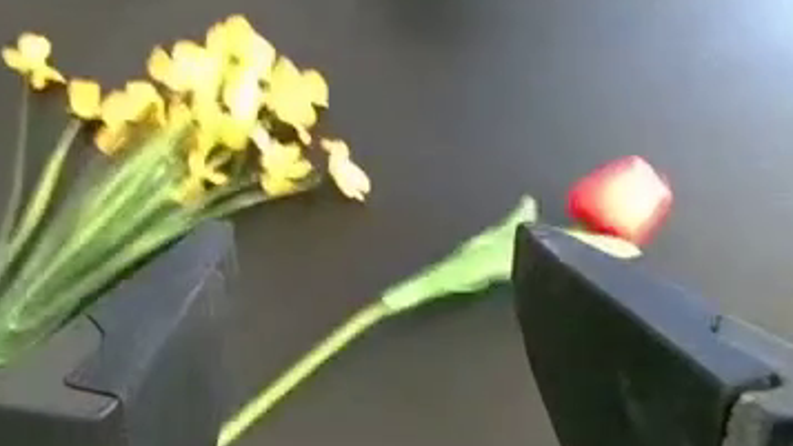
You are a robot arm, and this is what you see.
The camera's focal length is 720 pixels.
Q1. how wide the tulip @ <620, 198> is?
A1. Just about 0.036 m.

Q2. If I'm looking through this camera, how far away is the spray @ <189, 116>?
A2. I'd say 0.335 m.

